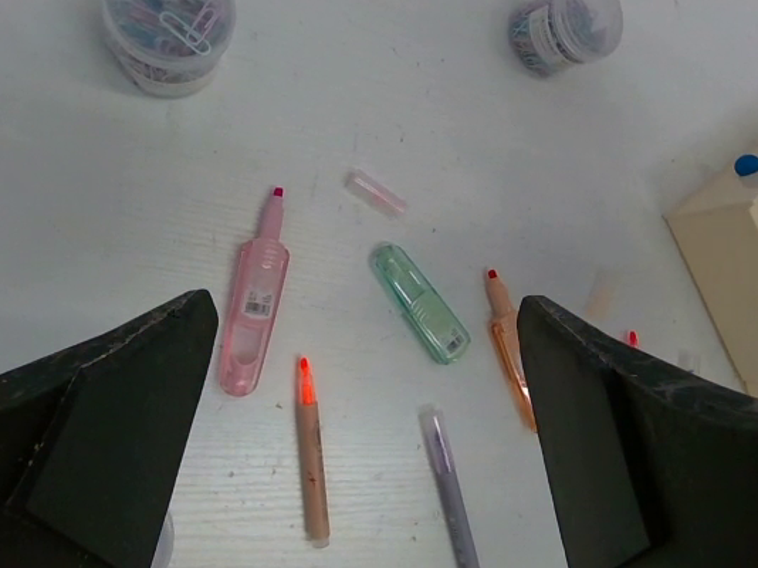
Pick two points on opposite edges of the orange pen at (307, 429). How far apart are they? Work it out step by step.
Actual span: about 10.9 cm
Endpoints: (301, 356), (319, 546)
Span in pixels = sqrt((319 - 301)^2 + (546 - 356)^2) = 191 px
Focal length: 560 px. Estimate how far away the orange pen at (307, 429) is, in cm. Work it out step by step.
Distance from the camera = focal length * actual span / span in pixels = 560 * 10.9 / 191 = 32.0 cm
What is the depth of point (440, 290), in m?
0.366
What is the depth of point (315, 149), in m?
0.339
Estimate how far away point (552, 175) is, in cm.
41.4
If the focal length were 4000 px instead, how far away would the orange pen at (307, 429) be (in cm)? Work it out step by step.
Distance from the camera = focal length * actual span / span in pixels = 4000 * 10.9 / 191 = 228.3 cm
